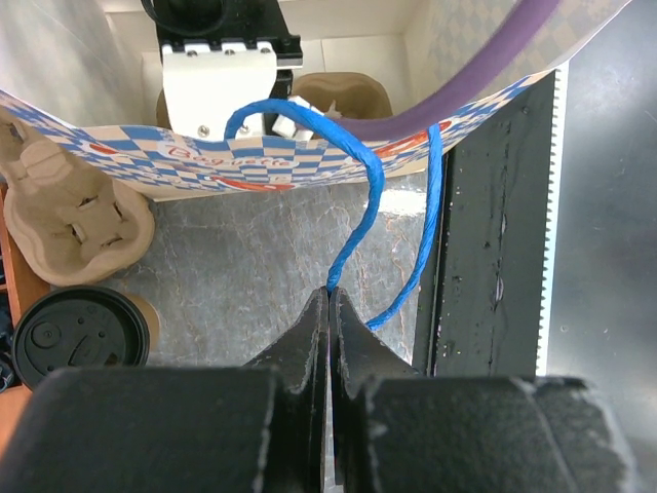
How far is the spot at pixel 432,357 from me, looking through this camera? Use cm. 42.5 centimeters
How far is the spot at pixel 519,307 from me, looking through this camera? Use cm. 43.8 centimeters
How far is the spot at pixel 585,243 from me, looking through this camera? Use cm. 45.3 centimeters
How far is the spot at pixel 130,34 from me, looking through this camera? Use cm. 35.2 centimeters
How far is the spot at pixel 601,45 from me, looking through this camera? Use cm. 47.0 centimeters
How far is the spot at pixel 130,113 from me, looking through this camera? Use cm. 35.1 centimeters
